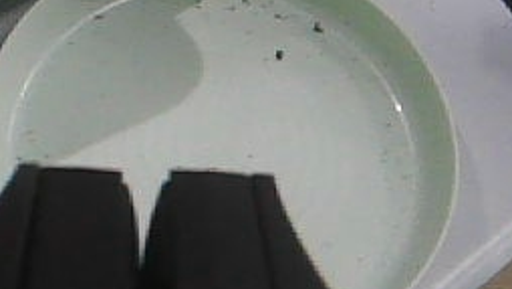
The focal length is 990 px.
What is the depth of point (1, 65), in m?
0.397
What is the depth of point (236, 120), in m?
0.403
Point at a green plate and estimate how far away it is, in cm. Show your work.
Location: (182, 55)
Endpoints: (13, 32), (455, 186)
Apparent span = √((455 - 13)² + (186 - 32)²) = 468 px
Actual span ≈ 18.4 cm
Distance = focal length × actual span / apparent span = 990 × 18.4 / 468 = 38.9 cm
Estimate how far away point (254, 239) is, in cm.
9.9
